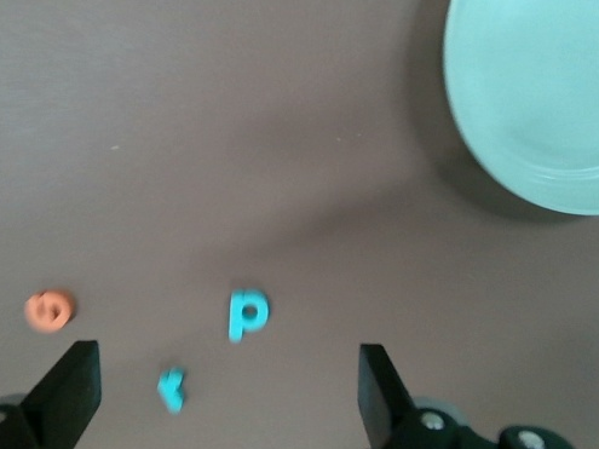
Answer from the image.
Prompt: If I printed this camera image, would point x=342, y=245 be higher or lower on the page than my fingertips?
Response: Higher.

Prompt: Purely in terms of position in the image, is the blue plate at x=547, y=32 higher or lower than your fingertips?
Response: Higher.

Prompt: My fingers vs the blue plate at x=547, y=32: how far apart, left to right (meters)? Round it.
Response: Right 0.17 m.

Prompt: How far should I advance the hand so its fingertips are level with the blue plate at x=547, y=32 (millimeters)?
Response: Approx. 118 mm.

